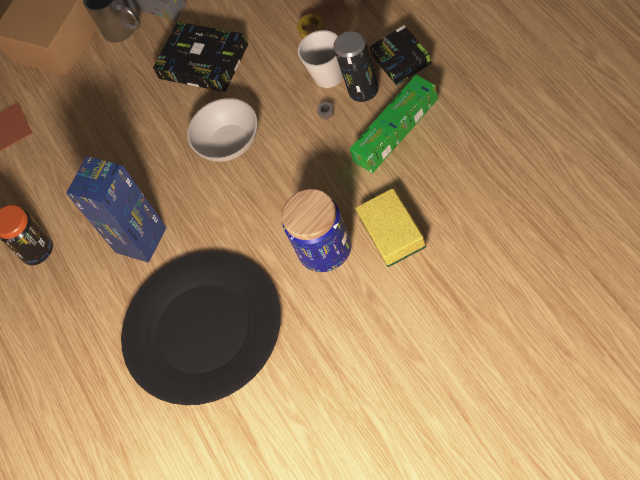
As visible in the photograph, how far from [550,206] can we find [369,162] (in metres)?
0.30

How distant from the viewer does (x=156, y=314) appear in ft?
5.69

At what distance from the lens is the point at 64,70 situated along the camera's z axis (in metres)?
2.01

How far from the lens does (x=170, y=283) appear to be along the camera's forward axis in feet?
5.74

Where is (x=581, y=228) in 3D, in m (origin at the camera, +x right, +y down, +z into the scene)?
(0.399, -0.018, 1.649)

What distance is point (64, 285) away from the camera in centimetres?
180.5

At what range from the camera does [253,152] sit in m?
1.85

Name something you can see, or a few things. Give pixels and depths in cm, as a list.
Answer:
- plate (200,328): 170.6 cm

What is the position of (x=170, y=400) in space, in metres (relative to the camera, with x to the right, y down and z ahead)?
(-0.228, 0.245, 1.647)

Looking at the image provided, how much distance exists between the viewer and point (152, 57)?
2.00 metres

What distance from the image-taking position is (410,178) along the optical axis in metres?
1.76

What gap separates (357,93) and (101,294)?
21.38 inches

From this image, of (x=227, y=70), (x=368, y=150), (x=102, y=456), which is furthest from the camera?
(x=227, y=70)

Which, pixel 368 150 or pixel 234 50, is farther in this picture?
pixel 234 50

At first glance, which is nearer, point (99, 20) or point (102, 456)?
point (102, 456)

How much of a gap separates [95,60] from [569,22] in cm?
86.8

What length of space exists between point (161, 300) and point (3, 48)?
641 millimetres

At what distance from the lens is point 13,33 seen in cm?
198.8
